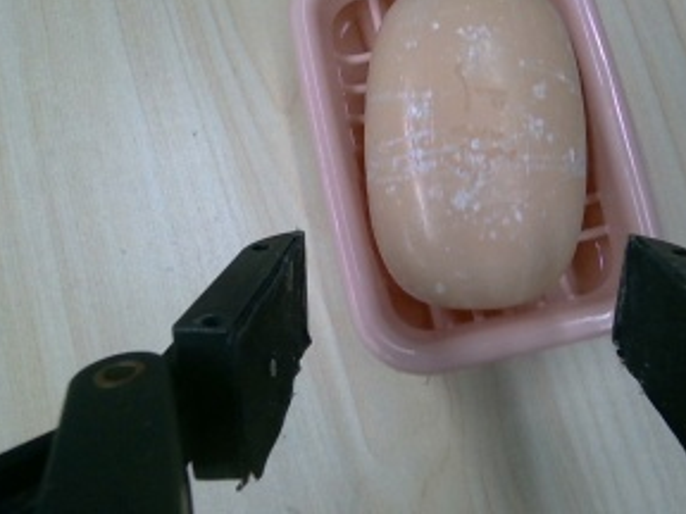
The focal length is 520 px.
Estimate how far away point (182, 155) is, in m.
0.176
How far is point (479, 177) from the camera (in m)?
0.126
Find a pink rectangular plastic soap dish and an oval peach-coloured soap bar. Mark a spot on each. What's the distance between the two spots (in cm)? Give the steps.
Pink rectangular plastic soap dish: at (317, 98), depth ≈ 14.2 cm
Oval peach-coloured soap bar: at (475, 139), depth ≈ 12.7 cm
Offset in the image plane ≈ 4.3 cm
Depth offset = 14.2 - 12.7 = 1.5 cm
Straight-line distance = √(offset in the image plane² + depth offset²) = √(4.3² + 1.5²) = 4.6 cm
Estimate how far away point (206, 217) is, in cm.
17.3
